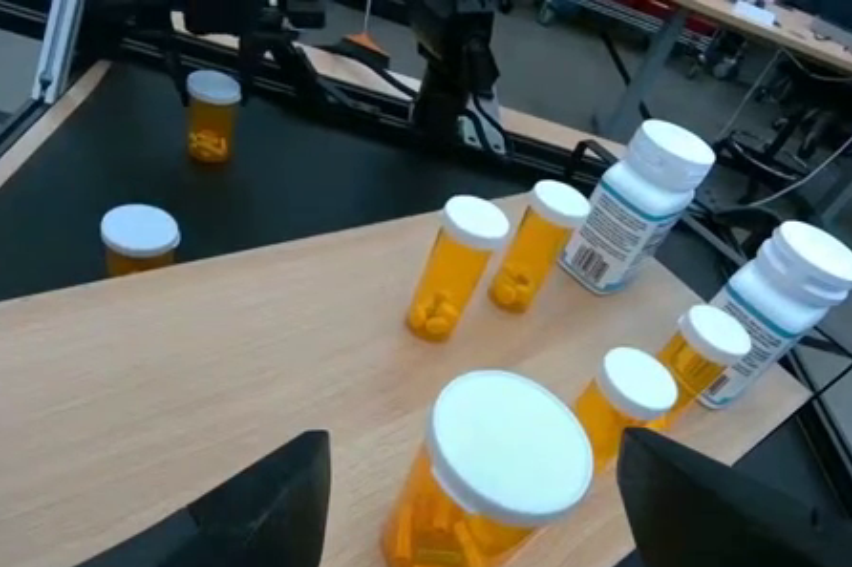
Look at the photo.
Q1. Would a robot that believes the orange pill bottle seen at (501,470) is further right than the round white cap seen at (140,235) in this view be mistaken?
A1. no

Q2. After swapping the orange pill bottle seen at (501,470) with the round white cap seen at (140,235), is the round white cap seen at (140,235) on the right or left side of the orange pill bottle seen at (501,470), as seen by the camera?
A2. right

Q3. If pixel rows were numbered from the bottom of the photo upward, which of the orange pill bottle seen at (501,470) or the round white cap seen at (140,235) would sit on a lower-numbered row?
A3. the orange pill bottle

